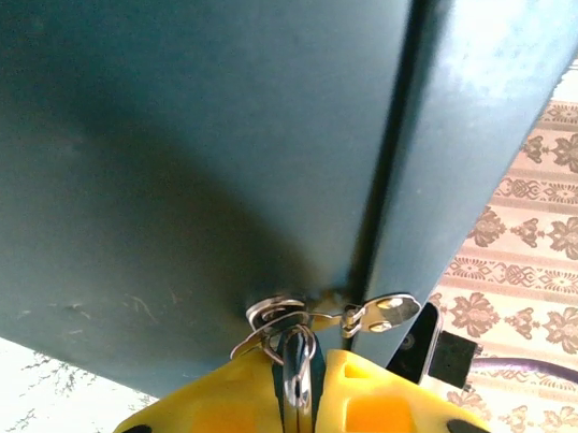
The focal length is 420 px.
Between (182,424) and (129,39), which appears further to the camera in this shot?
(182,424)

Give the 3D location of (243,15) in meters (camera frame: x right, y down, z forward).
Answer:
(-0.004, -0.018, 0.037)

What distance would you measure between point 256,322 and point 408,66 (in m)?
0.06

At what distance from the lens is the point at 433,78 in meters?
0.04

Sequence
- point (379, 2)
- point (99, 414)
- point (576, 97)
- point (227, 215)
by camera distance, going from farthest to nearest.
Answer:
point (576, 97)
point (99, 414)
point (227, 215)
point (379, 2)

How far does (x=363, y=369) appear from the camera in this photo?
80 mm

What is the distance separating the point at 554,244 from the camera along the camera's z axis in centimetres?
64.7

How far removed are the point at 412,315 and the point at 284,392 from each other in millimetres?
32

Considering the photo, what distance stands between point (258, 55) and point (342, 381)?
6.0 cm

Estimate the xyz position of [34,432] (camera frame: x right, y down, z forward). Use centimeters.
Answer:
(-9.0, 7.6, 14.6)

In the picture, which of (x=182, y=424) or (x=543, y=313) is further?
(x=543, y=313)

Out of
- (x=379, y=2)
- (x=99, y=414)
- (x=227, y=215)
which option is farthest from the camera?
(x=99, y=414)

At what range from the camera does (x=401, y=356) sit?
193 millimetres

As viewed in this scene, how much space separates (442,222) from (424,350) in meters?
0.14

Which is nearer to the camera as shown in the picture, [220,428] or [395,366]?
[220,428]

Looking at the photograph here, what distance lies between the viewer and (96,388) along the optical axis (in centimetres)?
17.9

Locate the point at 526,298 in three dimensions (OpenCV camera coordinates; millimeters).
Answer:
(365, 125, 634)

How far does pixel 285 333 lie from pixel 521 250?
681 millimetres

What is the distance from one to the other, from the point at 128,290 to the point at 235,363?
2.6 cm

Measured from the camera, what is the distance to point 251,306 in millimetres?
81

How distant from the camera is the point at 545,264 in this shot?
25.26 inches

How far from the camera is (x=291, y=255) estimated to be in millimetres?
68

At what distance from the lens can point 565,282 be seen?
632mm
